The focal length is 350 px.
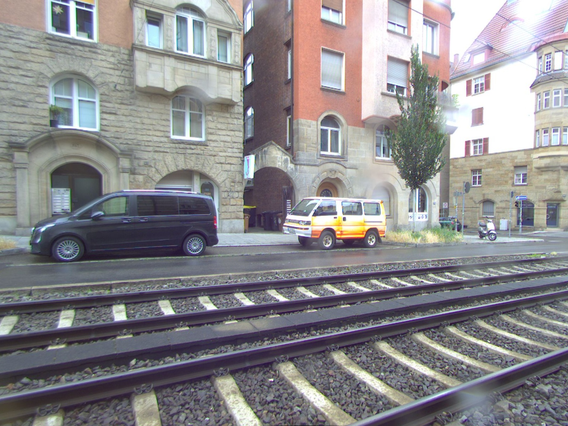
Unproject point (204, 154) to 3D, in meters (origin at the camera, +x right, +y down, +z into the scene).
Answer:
(-3.47, -2.49, 15.64)

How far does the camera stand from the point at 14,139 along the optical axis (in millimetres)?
12558

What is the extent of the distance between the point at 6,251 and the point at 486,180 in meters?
39.3

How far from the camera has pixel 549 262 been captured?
11.3 m

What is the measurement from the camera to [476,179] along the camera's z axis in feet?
127

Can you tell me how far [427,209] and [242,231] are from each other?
43.1 ft

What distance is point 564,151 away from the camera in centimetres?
2994

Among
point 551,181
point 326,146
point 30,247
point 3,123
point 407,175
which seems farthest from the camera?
point 551,181

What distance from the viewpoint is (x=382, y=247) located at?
534 inches

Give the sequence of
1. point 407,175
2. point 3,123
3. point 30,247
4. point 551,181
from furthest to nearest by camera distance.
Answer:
point 551,181 > point 407,175 > point 3,123 > point 30,247

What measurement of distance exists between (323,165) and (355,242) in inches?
204

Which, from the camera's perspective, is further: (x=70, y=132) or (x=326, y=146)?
(x=326, y=146)

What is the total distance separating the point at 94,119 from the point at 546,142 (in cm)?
3532

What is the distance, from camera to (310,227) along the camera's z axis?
505 inches

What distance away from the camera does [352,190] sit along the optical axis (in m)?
19.5

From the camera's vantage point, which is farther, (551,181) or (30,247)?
(551,181)

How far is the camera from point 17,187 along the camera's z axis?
41.4ft

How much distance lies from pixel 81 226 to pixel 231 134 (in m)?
8.24

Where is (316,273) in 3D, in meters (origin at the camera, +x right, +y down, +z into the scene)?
(0.78, 1.35, 8.09)

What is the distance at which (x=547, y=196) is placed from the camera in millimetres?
30970

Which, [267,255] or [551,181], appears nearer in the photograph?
[267,255]

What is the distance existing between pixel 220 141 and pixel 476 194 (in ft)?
105

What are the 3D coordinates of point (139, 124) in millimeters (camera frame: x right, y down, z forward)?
(-5761, -3427, 14480)
